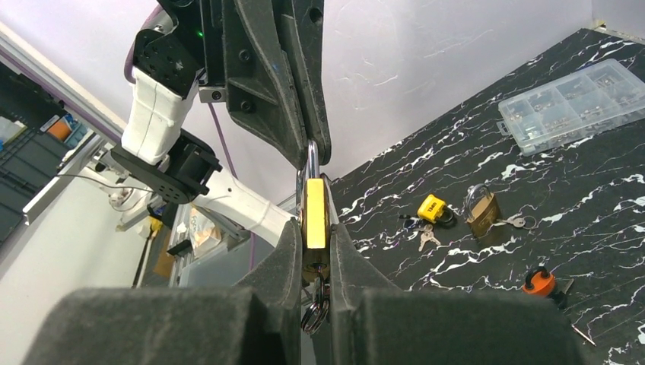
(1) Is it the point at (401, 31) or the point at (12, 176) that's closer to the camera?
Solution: the point at (401, 31)
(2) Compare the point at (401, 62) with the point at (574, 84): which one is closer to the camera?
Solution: the point at (574, 84)
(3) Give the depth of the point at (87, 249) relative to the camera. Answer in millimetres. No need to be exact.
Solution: roughly 2365mm
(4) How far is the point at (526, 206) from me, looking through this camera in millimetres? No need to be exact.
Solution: roughly 558mm
